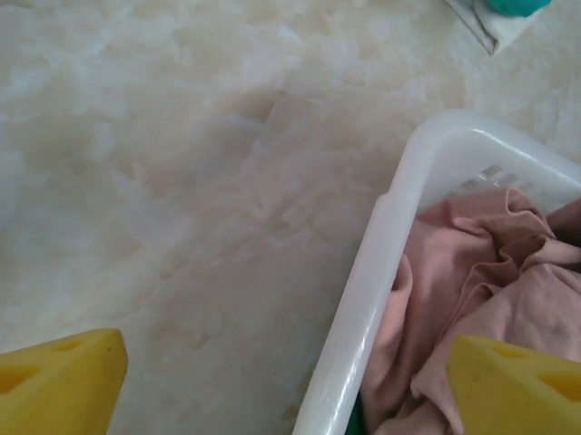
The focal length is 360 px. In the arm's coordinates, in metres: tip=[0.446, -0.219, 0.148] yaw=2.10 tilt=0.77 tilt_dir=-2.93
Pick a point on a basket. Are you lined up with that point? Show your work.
Basket: at (363, 300)
Spot straight below the gripper: (223, 331)
Gap right in the image ≈ 0.038 m
Gap up in the image ≈ 0.015 m
Image right, in the arm's axes = (cos(yaw), sin(yaw)) = (cos(2.10), sin(2.10)) = (-0.505, 0.863)
Image up, in the arm's axes = (-sin(yaw), cos(yaw)) = (-0.863, -0.505)
Move = gap right × image right + gap up × image up = 0.038 × (-0.505, 0.863) + 0.015 × (-0.863, -0.505) = (-0.032, 0.025) m
Target = tip + move = (0.446, -0.219) + (-0.032, 0.025) = (0.414, -0.194) m
Length of the move = √((-0.032)² + 0.025²) = 0.041 m
Lined up (within 0.02 m)? 0.041 ≥ 0.02, so no
